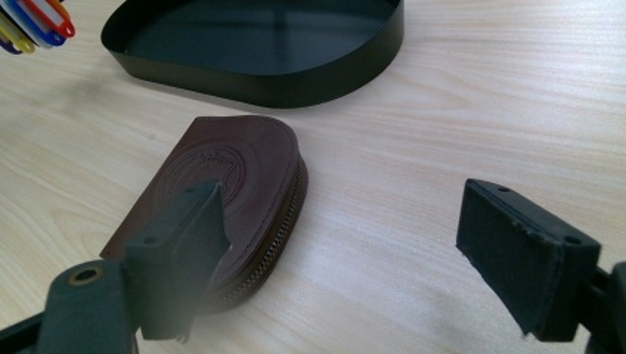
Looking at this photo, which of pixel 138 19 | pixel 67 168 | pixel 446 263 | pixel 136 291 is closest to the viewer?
pixel 136 291

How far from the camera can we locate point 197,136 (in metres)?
0.191

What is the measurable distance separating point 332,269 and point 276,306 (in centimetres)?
3.1

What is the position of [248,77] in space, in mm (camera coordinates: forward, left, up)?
(209, 41, 66)

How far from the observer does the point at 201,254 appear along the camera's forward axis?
8.3 centimetres

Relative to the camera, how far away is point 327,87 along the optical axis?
208 mm

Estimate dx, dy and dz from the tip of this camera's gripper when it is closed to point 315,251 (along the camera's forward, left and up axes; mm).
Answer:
(48, 7, -29)

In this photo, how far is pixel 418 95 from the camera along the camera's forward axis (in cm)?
20.2

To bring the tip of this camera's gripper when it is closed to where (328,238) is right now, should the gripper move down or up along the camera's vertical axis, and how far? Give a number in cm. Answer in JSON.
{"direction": "down", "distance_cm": 2.2}

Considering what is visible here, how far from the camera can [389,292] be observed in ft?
0.462

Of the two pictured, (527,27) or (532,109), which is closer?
(532,109)

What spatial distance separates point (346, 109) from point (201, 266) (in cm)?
15.3

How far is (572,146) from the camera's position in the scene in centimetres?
15.9

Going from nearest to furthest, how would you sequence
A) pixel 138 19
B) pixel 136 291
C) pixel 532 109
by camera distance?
pixel 136 291 → pixel 532 109 → pixel 138 19

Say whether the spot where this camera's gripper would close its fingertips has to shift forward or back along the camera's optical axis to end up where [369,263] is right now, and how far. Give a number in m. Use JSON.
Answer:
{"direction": "forward", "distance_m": 0.038}

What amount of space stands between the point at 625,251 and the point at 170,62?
286 millimetres

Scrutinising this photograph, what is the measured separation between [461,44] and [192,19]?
26.7 centimetres

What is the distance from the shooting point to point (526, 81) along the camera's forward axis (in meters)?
0.188

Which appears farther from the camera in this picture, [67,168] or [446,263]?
[67,168]

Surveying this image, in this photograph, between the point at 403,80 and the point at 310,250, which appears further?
the point at 403,80

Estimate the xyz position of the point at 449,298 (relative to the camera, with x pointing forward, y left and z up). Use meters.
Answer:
(0.134, -0.058, -0.051)

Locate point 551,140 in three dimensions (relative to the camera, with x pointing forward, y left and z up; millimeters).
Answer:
(163, -123, 19)

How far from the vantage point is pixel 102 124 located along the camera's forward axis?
26.8cm

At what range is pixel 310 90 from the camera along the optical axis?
0.208m

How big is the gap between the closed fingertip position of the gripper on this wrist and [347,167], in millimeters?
74

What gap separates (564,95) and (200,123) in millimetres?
212

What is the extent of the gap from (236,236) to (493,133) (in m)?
0.145
